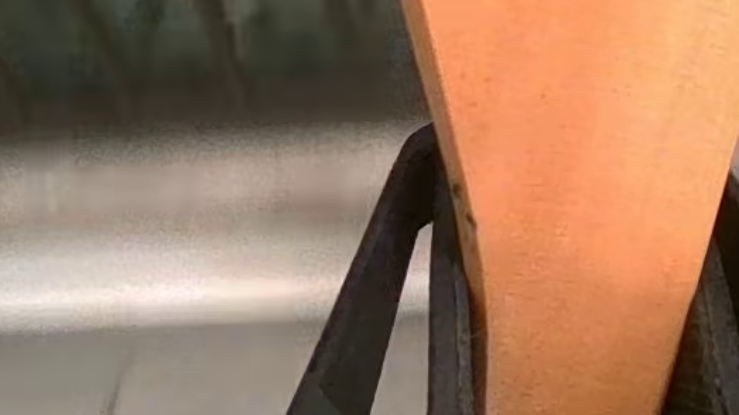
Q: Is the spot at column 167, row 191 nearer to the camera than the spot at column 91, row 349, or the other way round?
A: The closer one is the spot at column 167, row 191.
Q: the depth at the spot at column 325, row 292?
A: It's 1113 millimetres away.
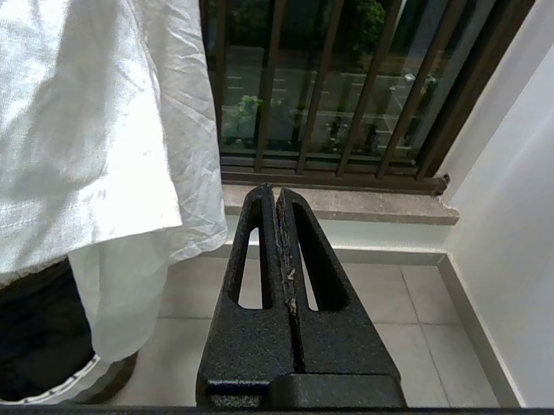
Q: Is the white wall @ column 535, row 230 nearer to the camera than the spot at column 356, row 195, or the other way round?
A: The closer one is the white wall @ column 535, row 230.
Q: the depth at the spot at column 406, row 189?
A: It's 1229 millimetres away.
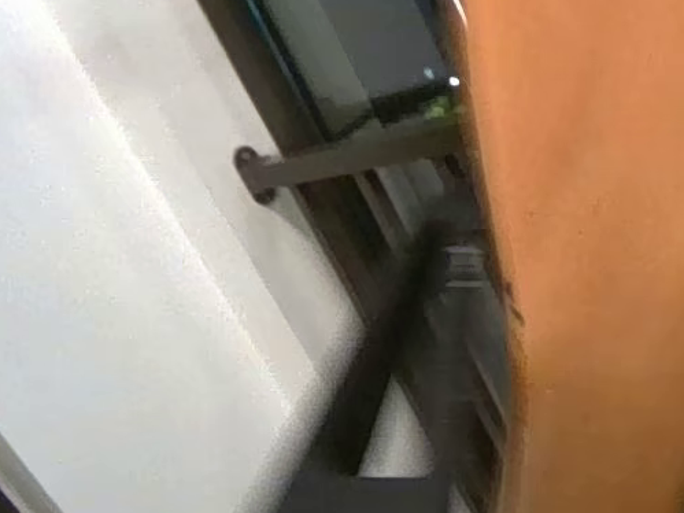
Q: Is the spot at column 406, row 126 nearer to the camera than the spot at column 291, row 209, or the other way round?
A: The closer one is the spot at column 406, row 126.
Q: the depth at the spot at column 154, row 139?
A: It's 1123 millimetres away.
